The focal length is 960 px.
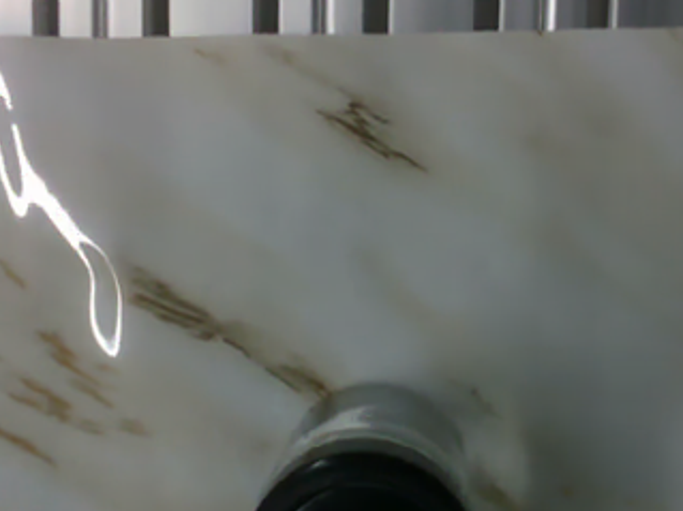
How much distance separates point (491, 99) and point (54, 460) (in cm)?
20.8

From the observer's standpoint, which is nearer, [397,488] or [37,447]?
[397,488]

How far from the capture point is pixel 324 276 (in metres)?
0.353

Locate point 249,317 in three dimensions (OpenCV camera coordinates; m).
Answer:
(-0.034, 0.023, 0.356)

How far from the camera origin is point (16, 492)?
1.190 ft

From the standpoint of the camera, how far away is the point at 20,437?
36.2cm

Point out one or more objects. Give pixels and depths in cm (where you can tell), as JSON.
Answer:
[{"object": "glass jar", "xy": [388, 420]}, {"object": "black lid", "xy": [358, 509], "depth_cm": 24.1}]

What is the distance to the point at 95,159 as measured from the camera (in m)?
0.357

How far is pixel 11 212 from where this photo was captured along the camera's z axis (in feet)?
1.178

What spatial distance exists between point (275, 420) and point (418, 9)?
0.159m

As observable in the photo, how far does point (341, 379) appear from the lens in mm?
355

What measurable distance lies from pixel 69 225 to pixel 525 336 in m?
0.171

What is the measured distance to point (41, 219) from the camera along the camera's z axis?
1.176 ft

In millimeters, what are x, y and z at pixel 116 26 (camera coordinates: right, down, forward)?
(-81, -83, 357)

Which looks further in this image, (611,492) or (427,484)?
(611,492)

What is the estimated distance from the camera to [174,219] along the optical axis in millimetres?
356

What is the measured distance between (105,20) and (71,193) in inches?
2.52

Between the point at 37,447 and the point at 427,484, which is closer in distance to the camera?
the point at 427,484
